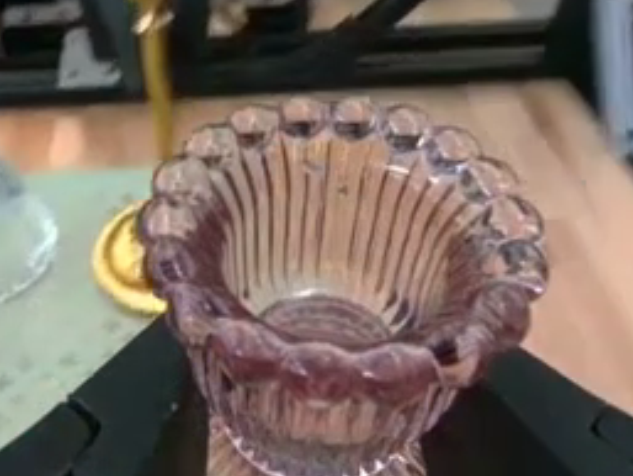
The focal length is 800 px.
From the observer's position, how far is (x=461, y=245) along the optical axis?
8.3 centimetres

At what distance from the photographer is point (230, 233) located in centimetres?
8.7

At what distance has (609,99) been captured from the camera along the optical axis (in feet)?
2.112

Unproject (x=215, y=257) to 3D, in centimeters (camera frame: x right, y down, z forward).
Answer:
(-1.1, 0.2, 8.2)

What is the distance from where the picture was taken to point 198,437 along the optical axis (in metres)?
0.086

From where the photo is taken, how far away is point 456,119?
66.7cm

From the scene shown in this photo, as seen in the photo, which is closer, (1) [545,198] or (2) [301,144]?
(2) [301,144]

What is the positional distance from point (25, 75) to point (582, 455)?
631 mm

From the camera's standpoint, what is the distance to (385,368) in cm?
6.9

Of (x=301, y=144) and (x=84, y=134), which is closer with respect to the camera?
(x=301, y=144)

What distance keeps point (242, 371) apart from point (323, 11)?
689 millimetres

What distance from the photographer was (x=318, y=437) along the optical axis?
8.1 cm

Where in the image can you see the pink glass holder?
(341, 326)

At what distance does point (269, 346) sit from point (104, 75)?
603 millimetres

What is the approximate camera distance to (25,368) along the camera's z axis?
299mm

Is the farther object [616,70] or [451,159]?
[616,70]

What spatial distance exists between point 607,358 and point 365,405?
46.2cm

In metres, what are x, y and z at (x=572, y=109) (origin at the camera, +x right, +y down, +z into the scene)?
(0.212, -0.108, 0.686)
